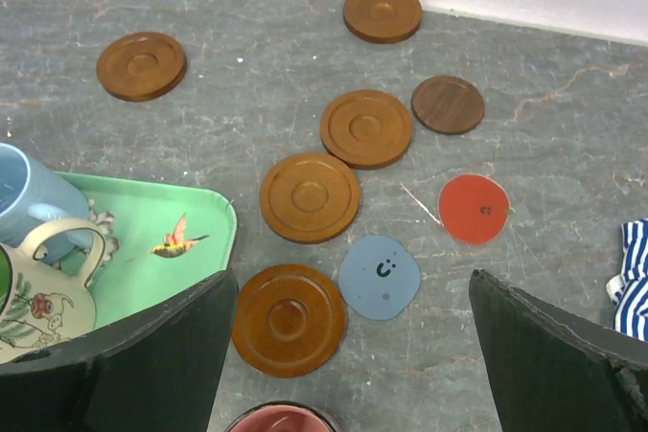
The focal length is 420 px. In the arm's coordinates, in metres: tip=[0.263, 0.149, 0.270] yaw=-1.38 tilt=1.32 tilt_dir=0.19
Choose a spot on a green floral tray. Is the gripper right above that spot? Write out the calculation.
Green floral tray: pixel (159, 261)
Going straight down, the gripper lands at: (353, 368)
Gap right in the picture ≈ -0.200 m
Gap up in the picture ≈ 0.105 m
Picture right, in the arm's axes = (cos(yaw), sin(yaw)) = (cos(-1.38), sin(-1.38)) = (0.190, -0.982)
Picture up, in the arm's axes = (-sin(yaw), cos(yaw)) = (0.982, 0.190)
Move = gap right · picture right + gap up · picture up = -0.200 · (0.190, -0.982) + 0.105 · (0.982, 0.190) = (0.065, 0.216) m
Target = tip + move = (0.263, 0.149) + (0.065, 0.216) = (0.328, 0.365) m
Length of the move = √(0.065² + 0.216²) = 0.226 m
Lined up (within 0.02 m)? 0.226 ≥ 0.02, so no
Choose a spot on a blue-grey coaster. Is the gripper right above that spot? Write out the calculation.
Blue-grey coaster: pixel (380, 272)
Going straight down, the gripper lands at: (353, 368)
Gap right in the picture ≈ 0.027 m
Gap up in the picture ≈ 0.094 m
Picture right, in the arm's axes = (cos(yaw), sin(yaw)) = (cos(-1.38), sin(-1.38)) = (0.190, -0.982)
Picture up, in the arm's axes = (-sin(yaw), cos(yaw)) = (0.982, 0.190)
Move = gap right · picture right + gap up · picture up = 0.027 · (0.190, -0.982) + 0.094 · (0.982, 0.190) = (0.097, -0.009) m
Target = tip + move = (0.263, 0.149) + (0.097, -0.009) = (0.360, 0.140) m
Length of the move = √(0.097² + (-0.009)²) = 0.097 m
Lined up (within 0.02 m)? 0.097 ≥ 0.02, so no
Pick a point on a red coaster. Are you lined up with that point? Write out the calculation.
Red coaster: pixel (473, 201)
Going straight down, the gripper lands at: (353, 368)
Gap right in the picture ≈ 0.133 m
Gap up in the picture ≈ 0.178 m
Picture right, in the arm's axes = (cos(yaw), sin(yaw)) = (cos(-1.38), sin(-1.38)) = (0.190, -0.982)
Picture up, in the arm's axes = (-sin(yaw), cos(yaw)) = (0.982, 0.190)
Move = gap right · picture right + gap up · picture up = 0.133 · (0.190, -0.982) + 0.178 · (0.982, 0.190) = (0.200, -0.097) m
Target = tip + move = (0.263, 0.149) + (0.200, -0.097) = (0.463, 0.052) m
Length of the move = √(0.200² + (-0.097)²) = 0.222 m
Lined up (within 0.02 m)? 0.222 ≥ 0.02, so no
